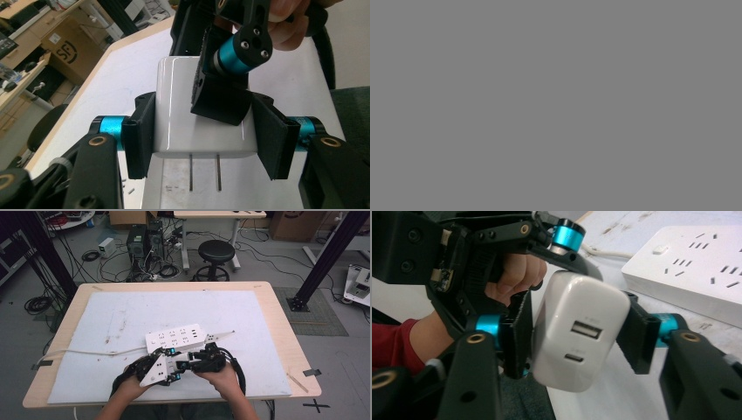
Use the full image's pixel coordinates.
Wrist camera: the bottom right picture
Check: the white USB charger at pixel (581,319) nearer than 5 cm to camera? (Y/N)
N
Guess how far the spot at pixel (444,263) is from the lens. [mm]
Depth: 134 mm.
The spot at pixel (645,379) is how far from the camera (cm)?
It's roughly 16.6 cm from the lens.
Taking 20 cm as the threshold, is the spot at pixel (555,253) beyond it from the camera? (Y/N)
N
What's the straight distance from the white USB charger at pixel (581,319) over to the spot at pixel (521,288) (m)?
Estimated: 0.113 m.
